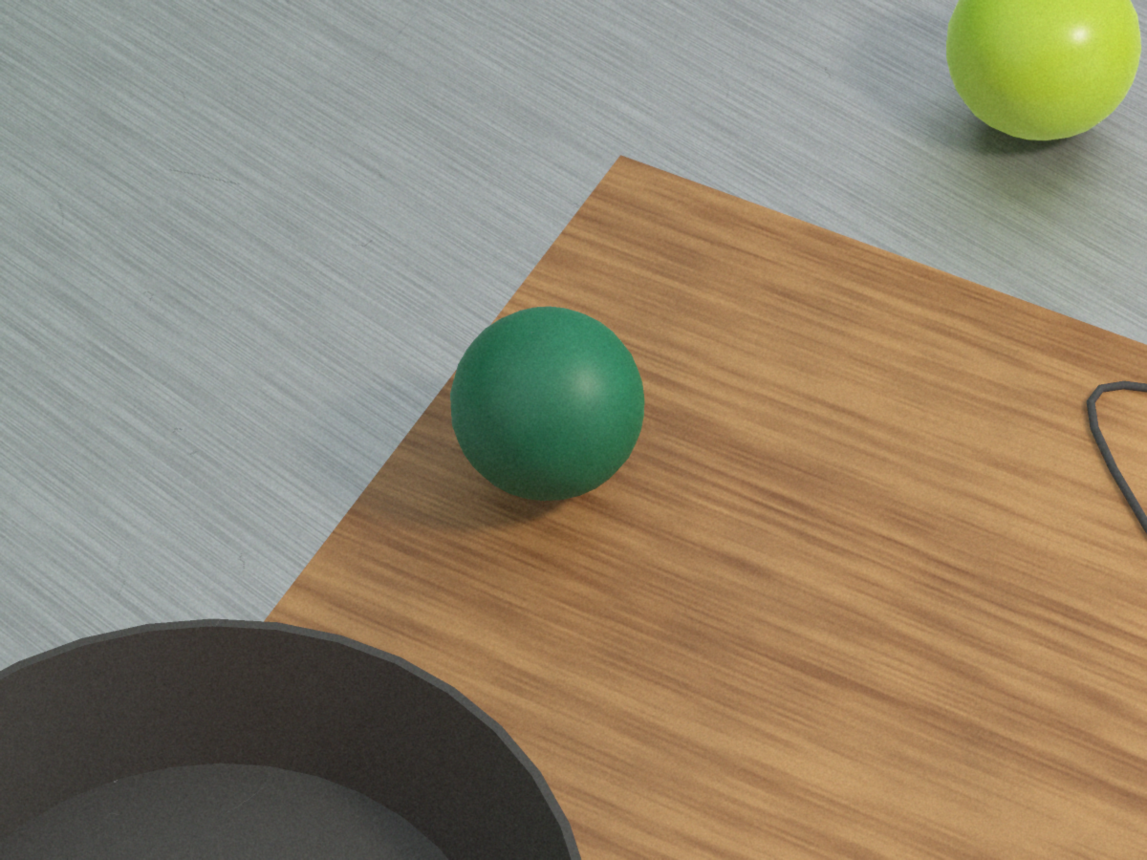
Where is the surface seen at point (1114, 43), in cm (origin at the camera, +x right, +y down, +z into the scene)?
(20.2, -14.4, 108.4)

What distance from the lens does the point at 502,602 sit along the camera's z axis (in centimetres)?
98.0

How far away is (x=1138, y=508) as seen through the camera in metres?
1.000

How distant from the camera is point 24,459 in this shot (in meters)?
1.026

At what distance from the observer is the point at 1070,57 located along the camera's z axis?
1.078 metres

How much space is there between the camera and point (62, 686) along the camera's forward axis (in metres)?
0.915

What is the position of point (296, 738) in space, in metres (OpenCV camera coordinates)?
(-0.088, 0.098, 0.927)

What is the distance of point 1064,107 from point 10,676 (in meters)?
0.449

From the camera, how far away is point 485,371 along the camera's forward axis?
3.185 feet

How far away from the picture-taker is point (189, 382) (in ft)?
3.441

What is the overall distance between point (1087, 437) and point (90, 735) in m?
0.364

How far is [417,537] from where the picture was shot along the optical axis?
1.000 metres

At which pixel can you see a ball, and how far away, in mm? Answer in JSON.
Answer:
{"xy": [547, 403], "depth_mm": 961}

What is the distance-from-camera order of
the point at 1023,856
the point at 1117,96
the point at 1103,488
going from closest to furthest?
the point at 1023,856
the point at 1103,488
the point at 1117,96

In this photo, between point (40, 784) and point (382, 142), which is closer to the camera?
point (40, 784)

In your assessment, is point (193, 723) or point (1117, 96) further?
point (1117, 96)

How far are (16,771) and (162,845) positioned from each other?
0.170 feet

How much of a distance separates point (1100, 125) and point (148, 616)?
1.388 feet
